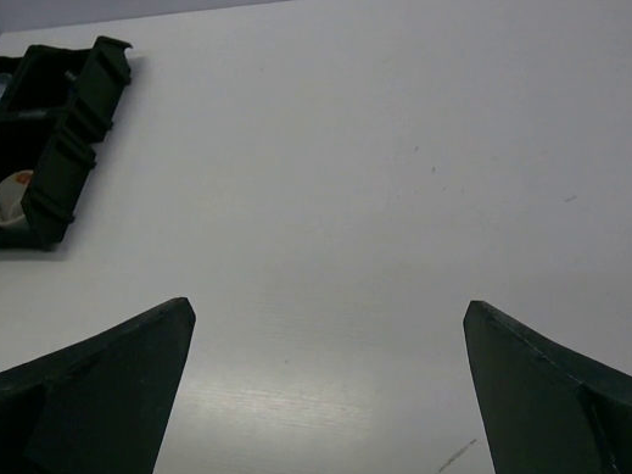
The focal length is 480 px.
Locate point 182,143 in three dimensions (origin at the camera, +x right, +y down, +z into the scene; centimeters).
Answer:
(-18.3, -12.8, 67.0)

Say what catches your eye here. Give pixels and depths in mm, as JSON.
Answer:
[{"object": "tray", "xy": [60, 144], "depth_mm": 634}]

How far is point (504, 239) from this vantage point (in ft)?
1.573

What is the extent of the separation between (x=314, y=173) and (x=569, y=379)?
1.690ft

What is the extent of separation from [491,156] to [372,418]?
0.310 m

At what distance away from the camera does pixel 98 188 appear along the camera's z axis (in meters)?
0.673

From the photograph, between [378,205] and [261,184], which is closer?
[378,205]

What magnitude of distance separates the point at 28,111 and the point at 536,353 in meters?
0.739

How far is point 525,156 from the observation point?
516 millimetres

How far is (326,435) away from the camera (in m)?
0.440

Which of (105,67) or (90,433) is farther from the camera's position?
(105,67)

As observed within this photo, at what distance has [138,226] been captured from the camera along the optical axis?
622 mm

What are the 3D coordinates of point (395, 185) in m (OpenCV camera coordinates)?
(0.091, -0.058, 0.545)

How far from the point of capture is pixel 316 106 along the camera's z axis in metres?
0.635

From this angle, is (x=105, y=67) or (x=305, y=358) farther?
(x=105, y=67)

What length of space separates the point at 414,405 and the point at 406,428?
0.072 ft

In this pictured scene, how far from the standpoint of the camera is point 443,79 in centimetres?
59.7

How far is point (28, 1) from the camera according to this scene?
87.3cm
